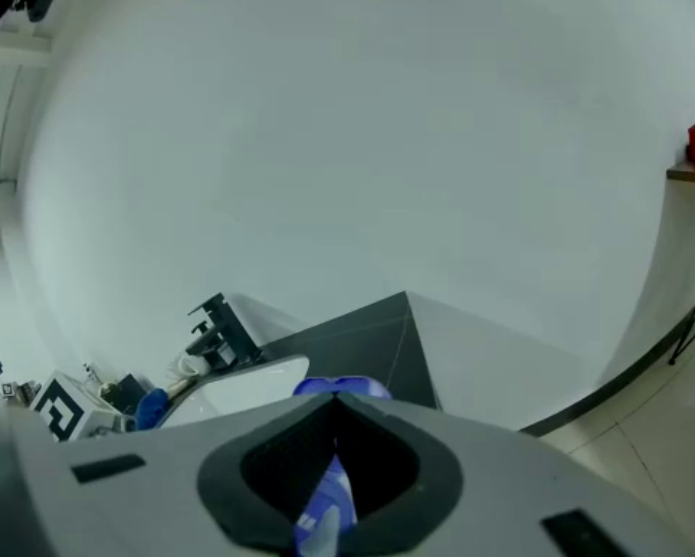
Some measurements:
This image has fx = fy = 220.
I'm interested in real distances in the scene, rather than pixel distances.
The estimated distance from pixel (176, 128) to pixel (153, 310) is 55.7 cm.
The estimated distance from pixel (396, 386) to pixel (330, 292) is 27.6 cm.
The estimated distance from pixel (393, 219) to pixel (225, 176) is 37.1 cm.
Measured from the camera, the closer of pixel (396, 386) and pixel (225, 176) is pixel (396, 386).
The z-distance from the camera to pixel (176, 128) is 38.5 cm.
Looking through the camera, pixel (330, 292) is about 46.5 cm away.
